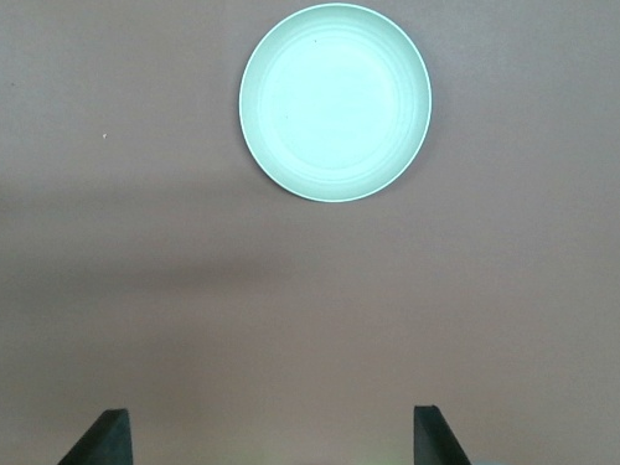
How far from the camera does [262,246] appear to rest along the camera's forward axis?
2.070ft

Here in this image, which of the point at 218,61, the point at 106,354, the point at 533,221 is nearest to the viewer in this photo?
the point at 218,61

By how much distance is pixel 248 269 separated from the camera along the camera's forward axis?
63.8cm

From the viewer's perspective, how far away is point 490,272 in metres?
0.64

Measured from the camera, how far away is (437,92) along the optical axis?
0.58 meters

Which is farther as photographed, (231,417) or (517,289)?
(231,417)

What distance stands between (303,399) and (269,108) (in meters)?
0.41

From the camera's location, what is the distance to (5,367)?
2.200 feet

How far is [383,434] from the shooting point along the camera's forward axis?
704 mm

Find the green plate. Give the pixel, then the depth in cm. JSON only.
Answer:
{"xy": [334, 102], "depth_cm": 58.3}

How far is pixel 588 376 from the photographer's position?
0.68m

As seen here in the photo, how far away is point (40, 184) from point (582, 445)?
85.1 cm

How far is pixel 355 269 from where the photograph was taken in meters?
0.64

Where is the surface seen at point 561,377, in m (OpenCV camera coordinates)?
(0.360, 0.208, 0.684)

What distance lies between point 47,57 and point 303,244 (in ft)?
1.26

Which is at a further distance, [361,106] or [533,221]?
[533,221]

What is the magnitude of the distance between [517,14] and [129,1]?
0.45 m

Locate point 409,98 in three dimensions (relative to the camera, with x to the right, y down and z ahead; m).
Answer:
(0.119, -0.160, 0.577)
